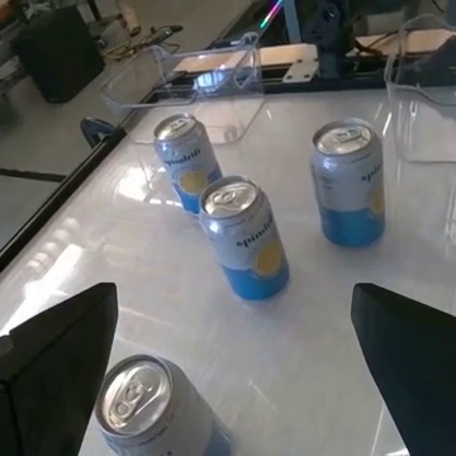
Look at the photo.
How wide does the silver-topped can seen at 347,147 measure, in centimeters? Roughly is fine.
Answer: 6 cm
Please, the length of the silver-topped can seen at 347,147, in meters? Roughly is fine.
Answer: 0.13 m
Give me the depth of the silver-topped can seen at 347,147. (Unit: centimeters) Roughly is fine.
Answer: 36 cm
